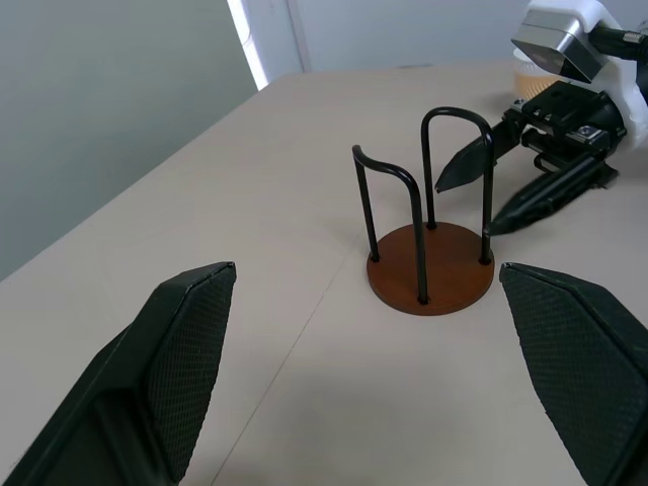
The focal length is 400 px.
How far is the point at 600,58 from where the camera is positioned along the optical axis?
0.755ft

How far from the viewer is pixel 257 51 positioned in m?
0.94

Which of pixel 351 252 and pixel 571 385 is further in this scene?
pixel 351 252

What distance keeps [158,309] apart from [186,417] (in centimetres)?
2.0

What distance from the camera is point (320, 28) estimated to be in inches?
38.77

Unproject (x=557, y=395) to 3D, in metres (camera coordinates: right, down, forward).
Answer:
(0.047, 0.030, 0.080)

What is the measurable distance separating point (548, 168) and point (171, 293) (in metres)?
0.29

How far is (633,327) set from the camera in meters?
0.07

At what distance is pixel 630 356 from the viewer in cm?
6.1

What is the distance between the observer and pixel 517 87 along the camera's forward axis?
0.45 m

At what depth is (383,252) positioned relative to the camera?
34.8cm

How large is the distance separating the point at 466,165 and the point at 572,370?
0.875 feet

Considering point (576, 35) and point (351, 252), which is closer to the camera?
point (576, 35)

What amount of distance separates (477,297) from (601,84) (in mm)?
159

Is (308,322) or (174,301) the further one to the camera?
(308,322)

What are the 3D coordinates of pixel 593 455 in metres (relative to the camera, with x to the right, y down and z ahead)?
(0.047, 0.037, 0.069)

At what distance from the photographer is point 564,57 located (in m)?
0.22
